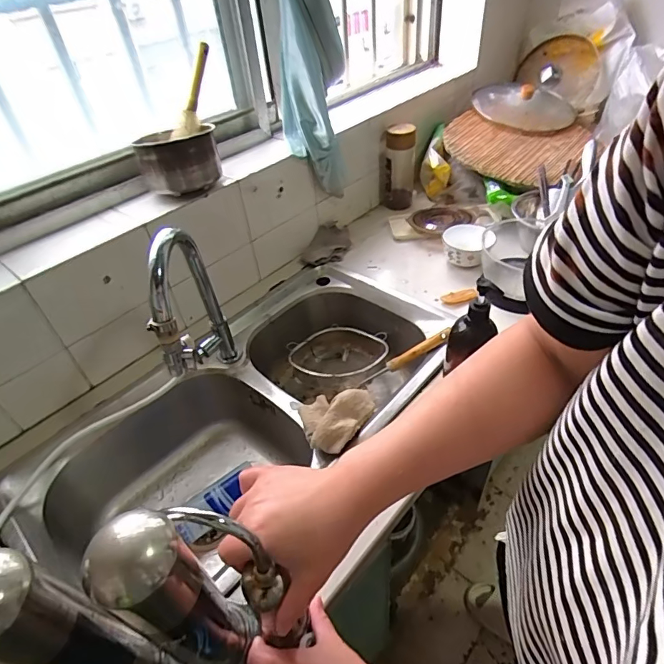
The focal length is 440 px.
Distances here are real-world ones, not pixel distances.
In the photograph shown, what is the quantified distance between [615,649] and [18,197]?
92.6cm

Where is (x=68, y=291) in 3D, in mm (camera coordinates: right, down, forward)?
(-415, -64, 694)

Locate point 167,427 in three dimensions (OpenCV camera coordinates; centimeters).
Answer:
(-32.5, 18.8, 86.9)

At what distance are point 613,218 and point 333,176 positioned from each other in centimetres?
84.5

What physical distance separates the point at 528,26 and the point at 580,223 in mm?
1422

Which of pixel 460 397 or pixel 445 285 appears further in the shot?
pixel 445 285

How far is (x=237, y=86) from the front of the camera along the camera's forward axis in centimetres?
98.3

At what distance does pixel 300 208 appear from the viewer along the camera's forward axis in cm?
99.5

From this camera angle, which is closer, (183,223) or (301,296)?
(183,223)

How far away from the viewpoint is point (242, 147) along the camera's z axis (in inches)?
37.92

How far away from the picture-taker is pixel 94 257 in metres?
0.707

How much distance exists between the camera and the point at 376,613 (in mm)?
1150

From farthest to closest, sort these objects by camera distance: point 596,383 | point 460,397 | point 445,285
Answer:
point 445,285, point 460,397, point 596,383

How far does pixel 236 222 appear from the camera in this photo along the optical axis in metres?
0.888

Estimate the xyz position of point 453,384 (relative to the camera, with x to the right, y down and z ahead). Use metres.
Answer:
(0.105, 0.045, 0.378)

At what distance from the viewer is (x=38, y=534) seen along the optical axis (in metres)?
0.603

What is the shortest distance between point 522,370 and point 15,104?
3.765 feet

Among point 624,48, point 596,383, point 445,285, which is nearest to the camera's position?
point 596,383

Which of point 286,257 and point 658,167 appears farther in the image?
point 286,257

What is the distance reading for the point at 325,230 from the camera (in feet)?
3.544

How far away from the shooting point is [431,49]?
131.2cm

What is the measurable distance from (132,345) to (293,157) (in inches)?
19.55

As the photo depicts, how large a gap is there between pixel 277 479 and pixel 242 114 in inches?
34.34
